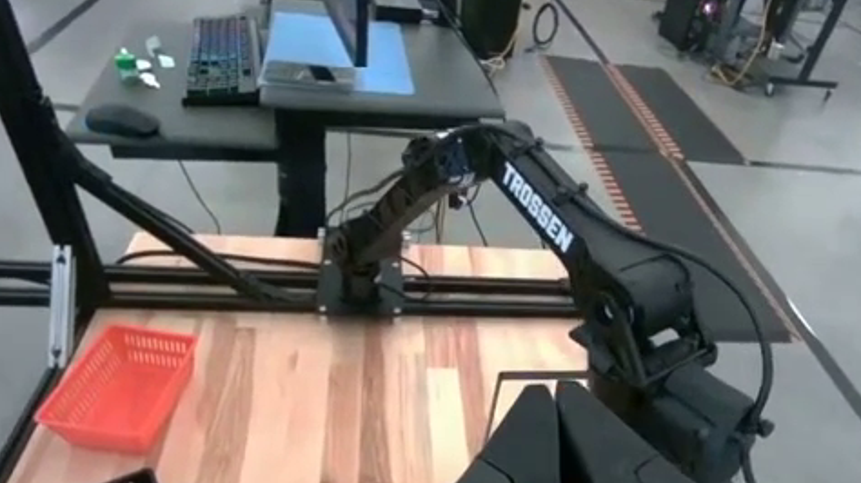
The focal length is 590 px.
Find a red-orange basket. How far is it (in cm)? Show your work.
Pixel: (108, 407)
Edge pixels: (83, 446), (153, 331)
Size in pixels = sqrt((153 - 83)^2 + (446 - 331)^2) = 135 px
True size ≈ 15.8 cm
Distance from the camera = focal length * true size / size in pixels = 590 * 15.8 / 135 = 69.1 cm
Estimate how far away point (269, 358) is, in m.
0.794
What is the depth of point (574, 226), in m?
0.454
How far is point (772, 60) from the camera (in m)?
4.584
